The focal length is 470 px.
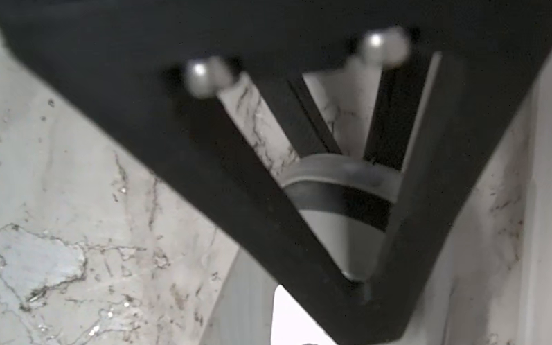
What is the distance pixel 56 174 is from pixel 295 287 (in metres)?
0.110

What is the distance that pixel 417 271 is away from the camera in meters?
0.083

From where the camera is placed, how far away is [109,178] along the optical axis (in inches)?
6.53

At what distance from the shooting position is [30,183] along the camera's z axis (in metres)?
0.169

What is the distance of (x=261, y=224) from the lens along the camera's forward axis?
76 mm

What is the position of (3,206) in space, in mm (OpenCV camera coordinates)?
(-85, 13, 169)

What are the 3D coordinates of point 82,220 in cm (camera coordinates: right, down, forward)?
(-6.0, 1.6, 16.5)

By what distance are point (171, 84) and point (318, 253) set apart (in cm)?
3.8

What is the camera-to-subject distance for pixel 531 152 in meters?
0.142

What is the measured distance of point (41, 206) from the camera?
16.7cm

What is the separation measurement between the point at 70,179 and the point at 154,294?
4.4cm

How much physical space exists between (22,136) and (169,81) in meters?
0.130

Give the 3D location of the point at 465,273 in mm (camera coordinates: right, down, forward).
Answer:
(63, 31, 143)

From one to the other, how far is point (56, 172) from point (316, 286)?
0.373 ft

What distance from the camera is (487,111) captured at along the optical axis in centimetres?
5.9

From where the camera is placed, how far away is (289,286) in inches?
3.40

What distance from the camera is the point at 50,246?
0.540ft

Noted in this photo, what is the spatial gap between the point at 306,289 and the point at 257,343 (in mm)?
34
